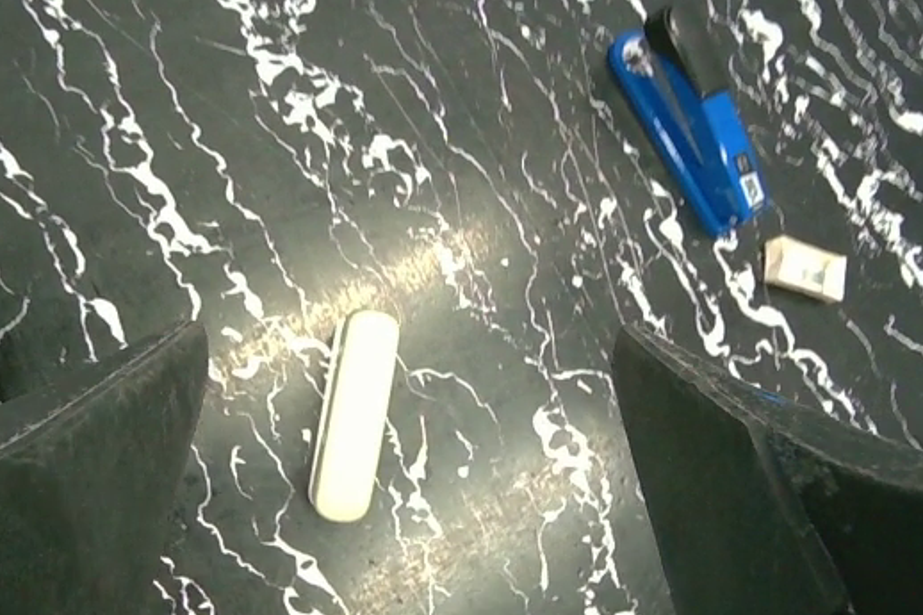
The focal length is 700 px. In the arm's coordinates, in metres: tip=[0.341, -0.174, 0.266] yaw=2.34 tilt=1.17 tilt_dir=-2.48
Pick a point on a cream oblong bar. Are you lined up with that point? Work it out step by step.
Cream oblong bar: at (362, 366)
Where the gripper would land, going straight down: (298, 412)
Offset right in the image ~ 0.025 m
Offset up in the image ~ 0.020 m
Image right, in the arm's axes = (cos(yaw), sin(yaw)) = (cos(2.34), sin(2.34)) = (-0.696, 0.718)
Image up, in the arm's axes = (-sin(yaw), cos(yaw)) = (-0.718, -0.696)
Move = offset right * image right + offset up * image up = 0.025 * (-0.696, 0.718) + 0.020 * (-0.718, -0.696) = (-0.032, 0.004) m
New position = tip + move = (0.341, -0.174) + (-0.032, 0.004) = (0.309, -0.170) m
Distance to move = sqrt((-0.032)**2 + 0.004**2) = 0.032 m
Lined up (within 0.02 m)? 0.032 >= 0.02, so no
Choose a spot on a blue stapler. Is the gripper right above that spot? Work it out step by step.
Blue stapler: at (667, 66)
Where the gripper would land, going straight down: (298, 412)
Offset right in the image ~ 0.217 m
Offset up in the image ~ 0.217 m
Image right, in the arm's axes = (cos(yaw), sin(yaw)) = (cos(2.34), sin(2.34)) = (-0.696, 0.718)
Image up, in the arm's axes = (-sin(yaw), cos(yaw)) = (-0.718, -0.696)
Move = offset right * image right + offset up * image up = 0.217 * (-0.696, 0.718) + 0.217 * (-0.718, -0.696) = (-0.307, 0.005) m
New position = tip + move = (0.341, -0.174) + (-0.307, 0.005) = (0.034, -0.169) m
Distance to move = sqrt((-0.307)**2 + 0.005**2) = 0.307 m
Lined up (within 0.02 m)? 0.307 >= 0.02, so no
